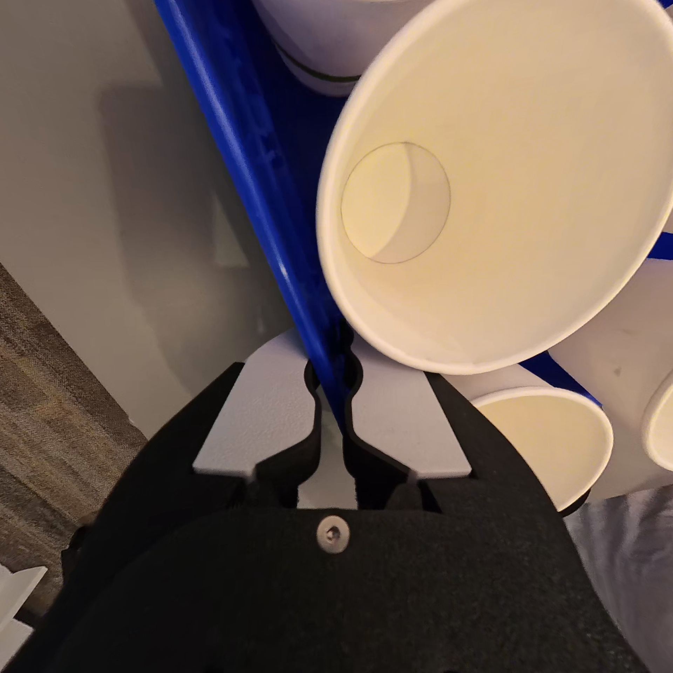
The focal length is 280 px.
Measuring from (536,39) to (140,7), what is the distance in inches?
6.48

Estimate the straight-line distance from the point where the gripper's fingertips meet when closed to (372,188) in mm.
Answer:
74

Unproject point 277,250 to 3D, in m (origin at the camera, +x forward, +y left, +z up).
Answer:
(0.080, 0.017, 0.024)

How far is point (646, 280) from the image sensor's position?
0.186m

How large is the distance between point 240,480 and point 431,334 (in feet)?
0.251

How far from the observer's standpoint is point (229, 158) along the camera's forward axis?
0.232ft

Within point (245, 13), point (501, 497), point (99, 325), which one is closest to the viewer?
point (501, 497)

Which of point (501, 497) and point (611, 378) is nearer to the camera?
point (501, 497)

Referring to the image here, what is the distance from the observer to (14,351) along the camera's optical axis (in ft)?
3.147

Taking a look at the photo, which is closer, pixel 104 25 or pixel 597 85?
pixel 597 85

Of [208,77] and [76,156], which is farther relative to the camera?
[76,156]

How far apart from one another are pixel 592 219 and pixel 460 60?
63mm

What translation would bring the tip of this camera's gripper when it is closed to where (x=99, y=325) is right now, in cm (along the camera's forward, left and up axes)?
(4.5, 15.8, 0.0)

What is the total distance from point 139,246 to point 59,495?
5.867 feet

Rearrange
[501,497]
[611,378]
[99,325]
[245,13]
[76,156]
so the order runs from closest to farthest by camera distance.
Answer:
1. [501,497]
2. [245,13]
3. [76,156]
4. [99,325]
5. [611,378]

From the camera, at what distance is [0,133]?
0.141 m

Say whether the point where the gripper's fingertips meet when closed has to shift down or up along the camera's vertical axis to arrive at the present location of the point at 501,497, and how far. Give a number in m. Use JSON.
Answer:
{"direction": "down", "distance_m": 0.042}

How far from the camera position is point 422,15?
0.179ft

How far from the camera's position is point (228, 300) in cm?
18.8

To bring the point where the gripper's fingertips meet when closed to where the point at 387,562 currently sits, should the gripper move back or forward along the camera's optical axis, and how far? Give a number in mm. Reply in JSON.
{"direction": "back", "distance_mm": 98}

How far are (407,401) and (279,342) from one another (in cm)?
5.1

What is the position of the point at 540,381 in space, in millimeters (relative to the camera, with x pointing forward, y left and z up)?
(101, -73, -16)

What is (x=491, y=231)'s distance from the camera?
123 millimetres

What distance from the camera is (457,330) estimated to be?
10.5 centimetres

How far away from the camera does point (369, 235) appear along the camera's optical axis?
0.533ft

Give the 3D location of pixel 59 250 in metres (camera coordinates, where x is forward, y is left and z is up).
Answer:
(0.167, 0.164, 0.051)

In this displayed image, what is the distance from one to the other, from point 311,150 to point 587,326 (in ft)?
0.754
